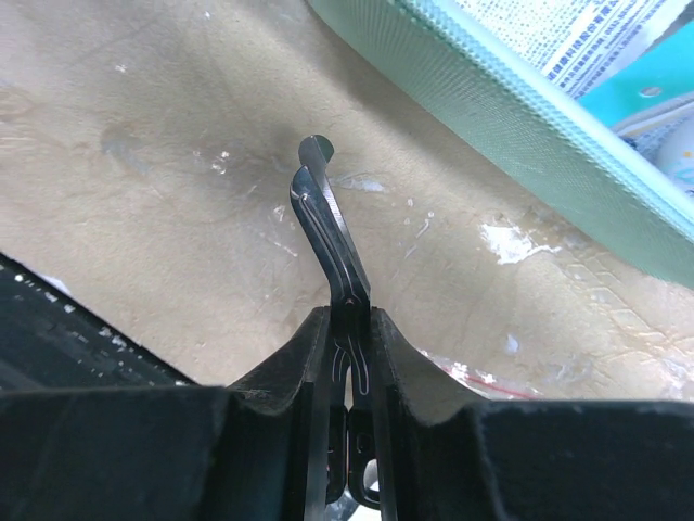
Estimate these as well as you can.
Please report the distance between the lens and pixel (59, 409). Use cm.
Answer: 3.3
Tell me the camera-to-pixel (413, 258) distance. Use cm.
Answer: 18.1
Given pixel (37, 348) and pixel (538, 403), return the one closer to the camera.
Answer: pixel (538, 403)
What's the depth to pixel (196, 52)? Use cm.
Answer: 15.6
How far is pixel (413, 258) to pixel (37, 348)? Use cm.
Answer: 17.2
